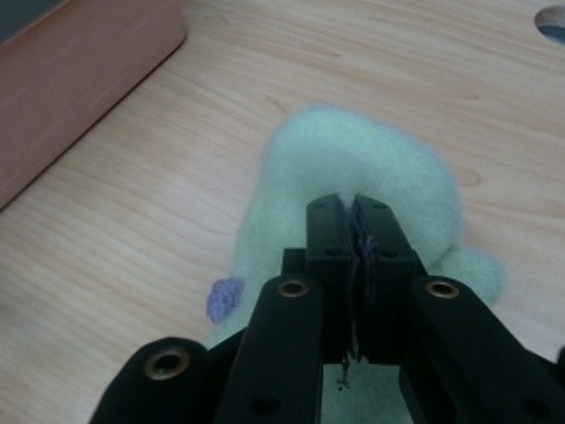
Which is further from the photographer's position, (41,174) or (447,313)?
(41,174)

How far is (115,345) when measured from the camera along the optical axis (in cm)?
18.0

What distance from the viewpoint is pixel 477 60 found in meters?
0.26

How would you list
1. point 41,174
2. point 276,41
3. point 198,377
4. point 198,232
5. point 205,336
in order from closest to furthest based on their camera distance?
point 198,377 < point 205,336 < point 198,232 < point 41,174 < point 276,41

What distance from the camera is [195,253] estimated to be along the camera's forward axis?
0.20 meters

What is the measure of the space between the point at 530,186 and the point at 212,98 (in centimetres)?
20.0

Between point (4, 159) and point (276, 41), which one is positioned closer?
point (4, 159)

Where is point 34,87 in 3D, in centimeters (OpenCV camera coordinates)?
(-12.5, -6.3, 20.1)

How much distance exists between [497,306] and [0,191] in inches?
10.24

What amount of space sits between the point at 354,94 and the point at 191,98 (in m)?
0.11

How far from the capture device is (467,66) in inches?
10.02

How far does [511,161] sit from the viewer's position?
8.39 inches

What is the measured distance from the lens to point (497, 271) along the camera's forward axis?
179 millimetres

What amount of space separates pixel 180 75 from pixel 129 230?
0.12m

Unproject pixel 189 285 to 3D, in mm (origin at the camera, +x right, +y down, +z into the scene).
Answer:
(-45, 36, 192)

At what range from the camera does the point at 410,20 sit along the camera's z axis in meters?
0.28

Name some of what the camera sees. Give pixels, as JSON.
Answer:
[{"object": "green glove", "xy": [357, 159]}]

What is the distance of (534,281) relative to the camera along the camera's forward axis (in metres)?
0.18
